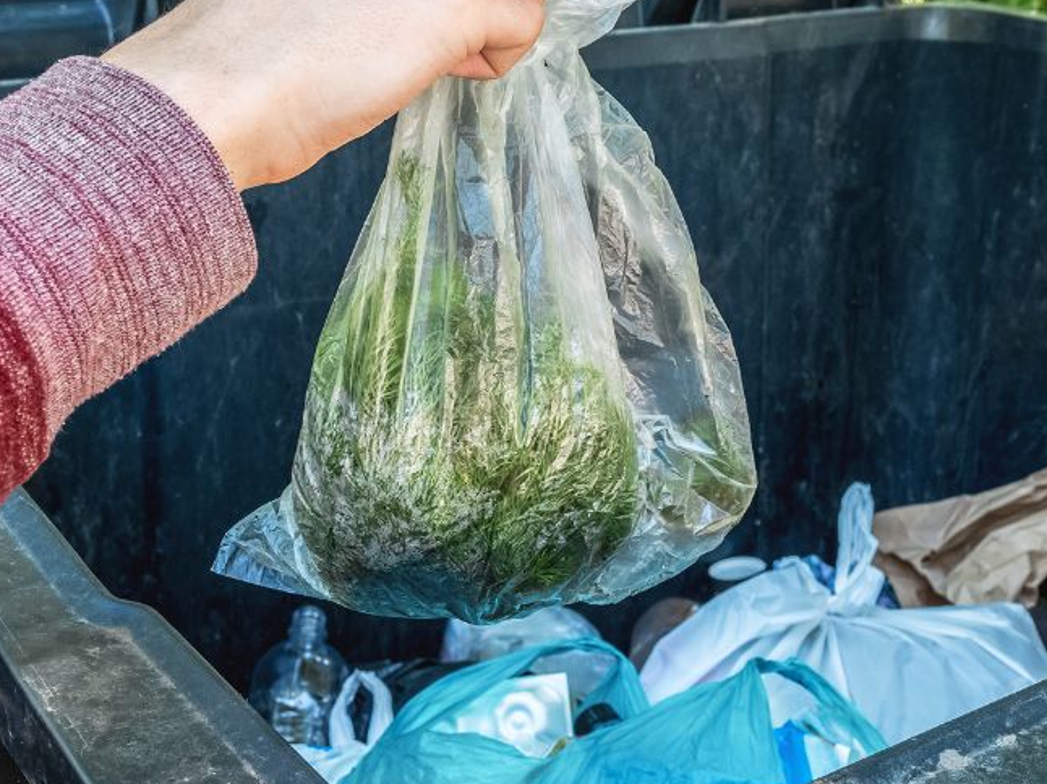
Query: Any idea how wide the ribbed sweater cuff is? (in centimetres)
Result: about 8.4 cm
Query: Please tell me the depth of the ribbed sweater cuff as seen from the camera. (in centimetres)
Result: about 73.3 cm
Query: Now find how far the ribbed sweater cuff seen at (93, 221) is from the blue plastic bag seen at (590, 766). (in centimetres)
Result: about 41.0 cm
